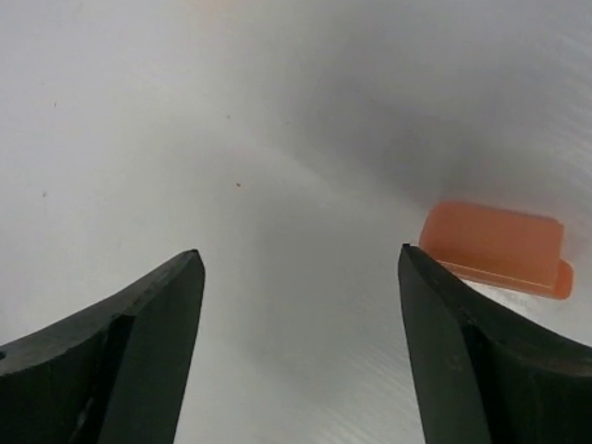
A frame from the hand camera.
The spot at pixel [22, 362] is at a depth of 7.4 cm.
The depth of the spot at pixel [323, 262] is 19.8 cm.
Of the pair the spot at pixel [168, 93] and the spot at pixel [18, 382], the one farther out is the spot at pixel [168, 93].
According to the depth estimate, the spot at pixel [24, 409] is 6.4 cm from the camera.
